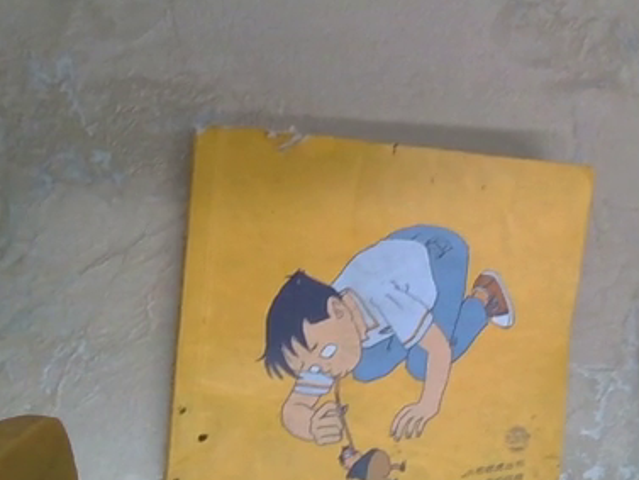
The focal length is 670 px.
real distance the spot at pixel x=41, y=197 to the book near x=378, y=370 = 125 mm
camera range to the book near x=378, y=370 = 230 mm
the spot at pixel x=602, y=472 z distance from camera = 271 mm
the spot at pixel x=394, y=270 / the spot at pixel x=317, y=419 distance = 56 mm
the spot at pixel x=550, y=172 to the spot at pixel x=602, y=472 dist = 132 mm
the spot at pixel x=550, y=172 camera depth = 231 mm
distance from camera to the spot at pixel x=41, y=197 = 223 mm
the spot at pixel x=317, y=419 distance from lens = 228 mm
